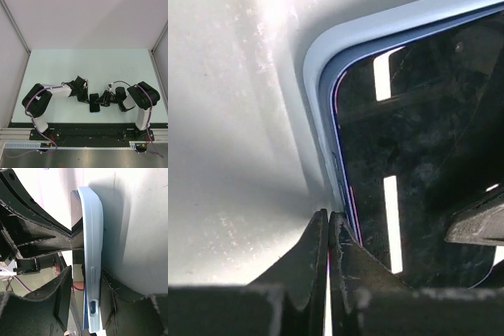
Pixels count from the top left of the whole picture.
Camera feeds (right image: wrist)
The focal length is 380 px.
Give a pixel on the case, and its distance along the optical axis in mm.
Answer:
(407, 21), 105 mm

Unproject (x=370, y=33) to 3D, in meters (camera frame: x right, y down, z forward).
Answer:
(0.009, -0.037, 0.104)

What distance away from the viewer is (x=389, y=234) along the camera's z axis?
0.15 m

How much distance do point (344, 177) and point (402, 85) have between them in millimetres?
34

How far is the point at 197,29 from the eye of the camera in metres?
0.10

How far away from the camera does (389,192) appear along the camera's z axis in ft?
0.44

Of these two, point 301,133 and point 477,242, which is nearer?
point 301,133

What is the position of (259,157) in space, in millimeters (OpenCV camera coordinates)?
(-25, -3, 125)

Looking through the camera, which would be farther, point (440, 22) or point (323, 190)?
point (323, 190)

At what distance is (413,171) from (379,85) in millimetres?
38

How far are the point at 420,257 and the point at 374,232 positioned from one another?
0.108 feet

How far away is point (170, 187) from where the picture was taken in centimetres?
11.3

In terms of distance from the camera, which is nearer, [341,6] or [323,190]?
[341,6]

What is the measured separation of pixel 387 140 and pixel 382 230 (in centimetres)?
4.0

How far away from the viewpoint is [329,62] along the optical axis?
0.11 meters

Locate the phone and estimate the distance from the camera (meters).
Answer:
[427, 152], 0.133 meters

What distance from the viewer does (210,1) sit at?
0.308 feet

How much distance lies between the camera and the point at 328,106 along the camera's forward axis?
108 mm

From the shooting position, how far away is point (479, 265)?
0.19m
